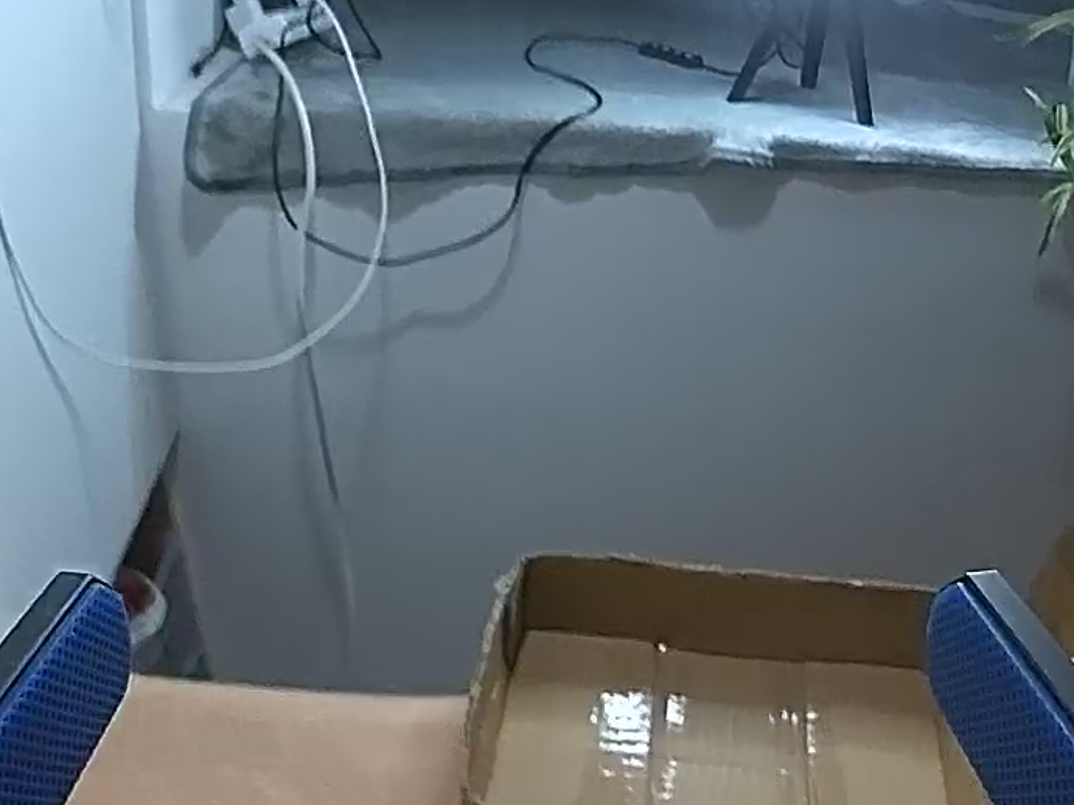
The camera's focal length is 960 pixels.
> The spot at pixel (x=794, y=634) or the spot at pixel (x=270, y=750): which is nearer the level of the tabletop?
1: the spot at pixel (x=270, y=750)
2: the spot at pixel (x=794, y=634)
1
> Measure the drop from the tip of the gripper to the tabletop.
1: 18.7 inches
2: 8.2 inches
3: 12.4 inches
3
